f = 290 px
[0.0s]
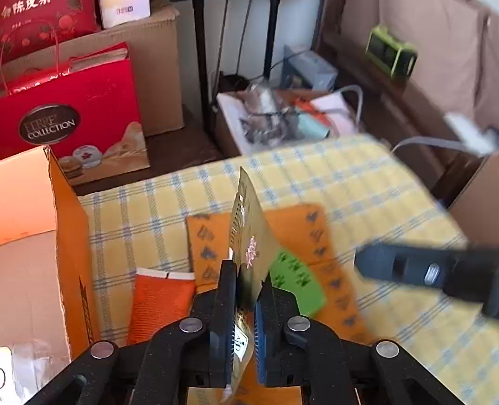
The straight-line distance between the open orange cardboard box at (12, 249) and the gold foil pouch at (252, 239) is 10.7 inches.
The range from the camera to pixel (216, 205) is 11.1 inches.
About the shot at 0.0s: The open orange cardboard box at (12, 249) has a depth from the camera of 8.6 inches.
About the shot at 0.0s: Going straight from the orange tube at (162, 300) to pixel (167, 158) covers 16.6 inches.
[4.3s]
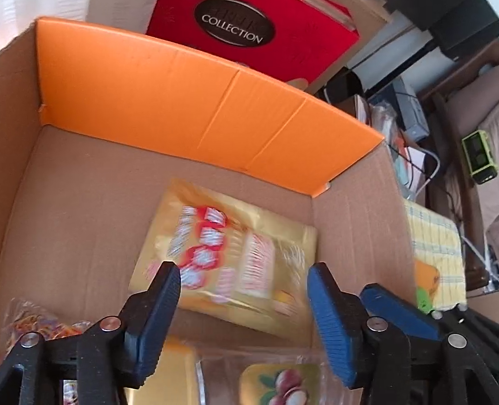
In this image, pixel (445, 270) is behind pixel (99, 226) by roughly 7.7 inches.
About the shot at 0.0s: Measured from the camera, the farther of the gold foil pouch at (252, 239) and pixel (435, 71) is pixel (435, 71).
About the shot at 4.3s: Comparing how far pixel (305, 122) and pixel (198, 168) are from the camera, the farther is pixel (198, 168).
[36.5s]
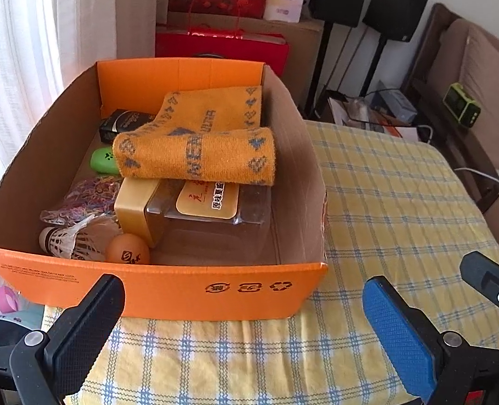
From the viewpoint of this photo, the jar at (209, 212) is 8.6 inches away.
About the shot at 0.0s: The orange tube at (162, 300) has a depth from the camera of 7.9 inches.
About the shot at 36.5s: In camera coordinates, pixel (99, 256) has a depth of 9.0 inches.
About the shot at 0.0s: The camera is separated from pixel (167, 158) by 22.6 inches.
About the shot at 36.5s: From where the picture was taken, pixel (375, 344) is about 8.8 inches away.
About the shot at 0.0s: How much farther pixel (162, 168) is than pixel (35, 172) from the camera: 14.4 inches.
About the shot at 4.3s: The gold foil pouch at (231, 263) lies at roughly 7.9 inches from the camera.
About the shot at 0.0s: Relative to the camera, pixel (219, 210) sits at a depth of 11.0 inches.
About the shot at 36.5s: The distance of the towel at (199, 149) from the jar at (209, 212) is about 1.9 inches.
